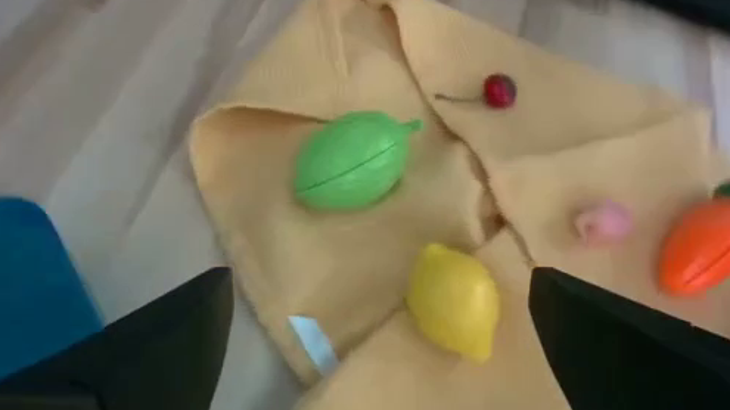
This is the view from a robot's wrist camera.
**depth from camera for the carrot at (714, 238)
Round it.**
27 centimeters.

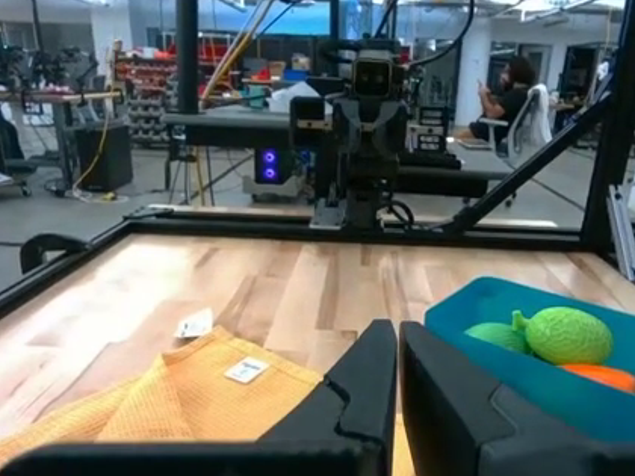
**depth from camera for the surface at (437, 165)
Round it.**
100 centimeters.

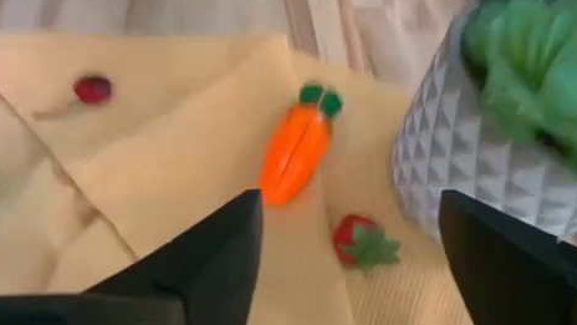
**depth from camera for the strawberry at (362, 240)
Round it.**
25 centimeters.

